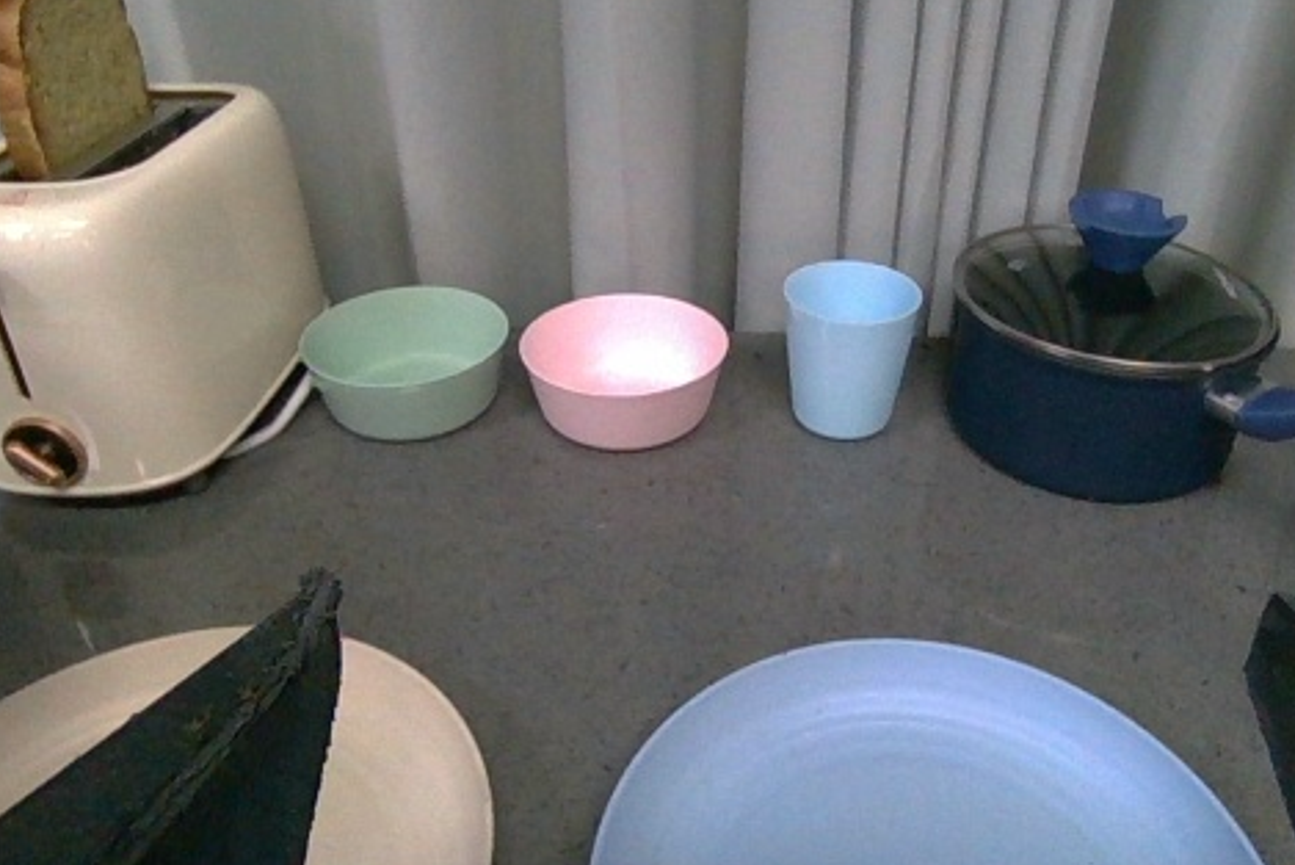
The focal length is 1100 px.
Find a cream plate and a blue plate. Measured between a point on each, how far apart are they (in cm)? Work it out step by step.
Cream plate: pixel (407, 783), depth ~ 39.8 cm
Blue plate: pixel (945, 847), depth ~ 39.3 cm
Offset across the image ~ 19.6 cm
Depth offset = 39.8 - 39.3 = 0.5 cm
Total distance = sqrt(offset across the image**2 + depth offset**2) = sqrt(19.6**2 + 0.5**2) = 19.6 cm
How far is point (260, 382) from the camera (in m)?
0.609
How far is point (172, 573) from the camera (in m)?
0.522
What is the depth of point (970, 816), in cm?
40.3
